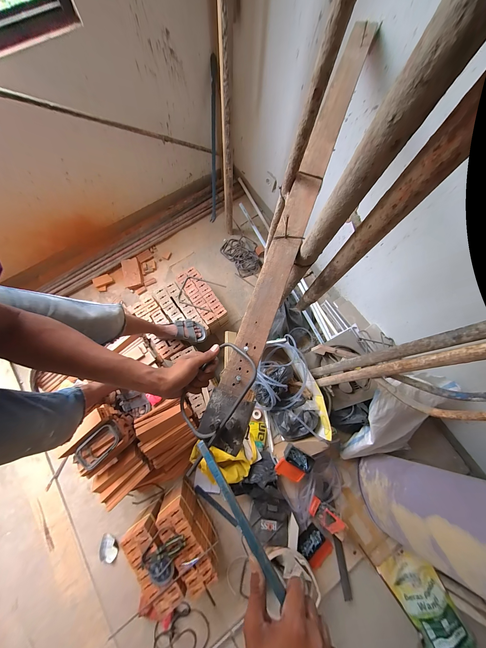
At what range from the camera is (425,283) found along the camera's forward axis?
35.92 inches

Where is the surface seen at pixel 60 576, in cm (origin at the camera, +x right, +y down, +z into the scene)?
(-91.7, 126.9, 106.8)

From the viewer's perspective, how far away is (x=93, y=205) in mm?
1258

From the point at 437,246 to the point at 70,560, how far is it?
2.219 m

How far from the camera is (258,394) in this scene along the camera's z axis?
1.085m

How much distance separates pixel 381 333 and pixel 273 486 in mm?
984

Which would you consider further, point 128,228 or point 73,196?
point 128,228

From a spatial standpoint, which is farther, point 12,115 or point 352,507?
point 352,507

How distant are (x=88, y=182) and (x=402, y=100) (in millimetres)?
1463

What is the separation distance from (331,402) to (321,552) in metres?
0.744

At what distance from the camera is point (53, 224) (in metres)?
1.226

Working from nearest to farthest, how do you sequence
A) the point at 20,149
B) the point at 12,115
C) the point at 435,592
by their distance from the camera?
1. the point at 12,115
2. the point at 20,149
3. the point at 435,592

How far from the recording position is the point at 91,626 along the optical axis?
3.351ft

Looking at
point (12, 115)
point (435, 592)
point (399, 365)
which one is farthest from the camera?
point (435, 592)

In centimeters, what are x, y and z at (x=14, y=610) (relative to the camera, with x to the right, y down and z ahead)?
(-112.6, 141.0, 104.6)

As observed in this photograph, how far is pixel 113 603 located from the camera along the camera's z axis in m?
1.036

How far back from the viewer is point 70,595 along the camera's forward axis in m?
1.053

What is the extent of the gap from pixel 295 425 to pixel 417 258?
93.3 cm

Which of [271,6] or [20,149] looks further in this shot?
[20,149]

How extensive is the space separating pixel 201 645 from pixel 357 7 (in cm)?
245.5

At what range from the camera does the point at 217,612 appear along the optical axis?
3.432 ft

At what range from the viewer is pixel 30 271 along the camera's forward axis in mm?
1269

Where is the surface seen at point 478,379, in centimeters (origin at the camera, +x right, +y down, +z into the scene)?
(96.5, 23.0, 87.3)
